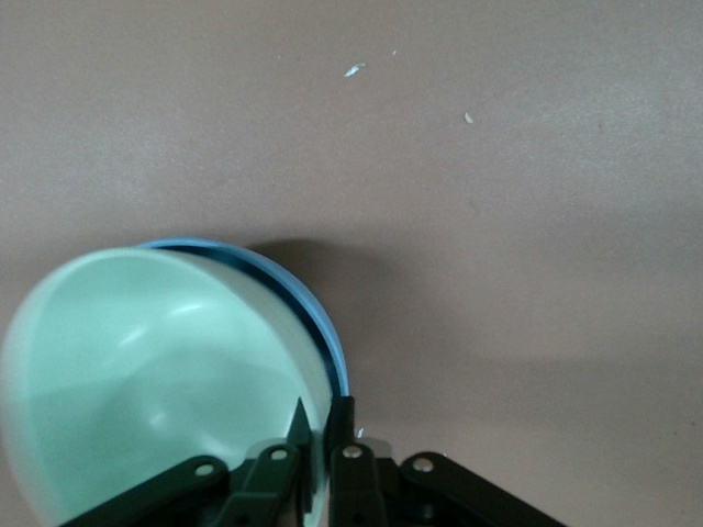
foreground pick, the blue bowl at (312,318) vs the spot at (505,374): blue bowl at (312,318)
camera range to the spot at (255,284) (mm): 163
which nearer the spot at (298,143) vs the spot at (334,403): spot at (334,403)
sensor-to-spot at (242,17) distance (mm): 202
front-most of the spot at (254,290), the spot at (412,237): spot at (254,290)
3D dist the blue bowl at (312,318) to the spot at (254,290) (mm): 29
d(the spot at (242,17), the spot at (334,403)) (mm): 182
